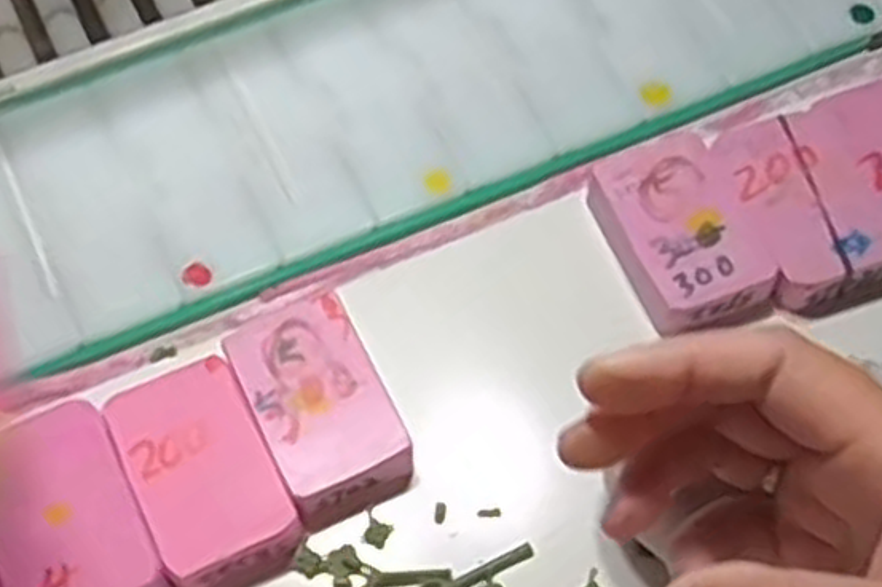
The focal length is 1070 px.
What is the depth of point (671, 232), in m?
0.377
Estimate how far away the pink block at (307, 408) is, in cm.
36.2
